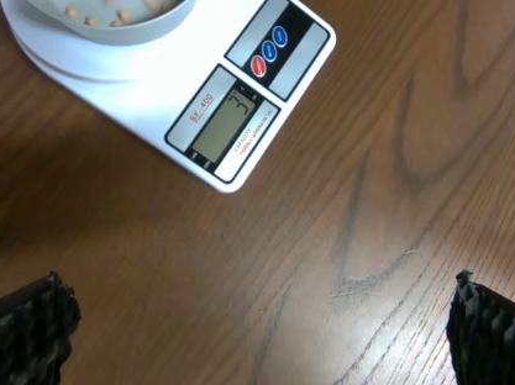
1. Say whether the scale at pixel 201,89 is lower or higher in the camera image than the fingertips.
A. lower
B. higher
B.
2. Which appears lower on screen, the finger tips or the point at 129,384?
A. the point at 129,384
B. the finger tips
A.
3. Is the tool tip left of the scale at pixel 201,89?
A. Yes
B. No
B.
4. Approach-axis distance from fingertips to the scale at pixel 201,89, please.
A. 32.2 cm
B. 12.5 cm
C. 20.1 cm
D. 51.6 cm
C.
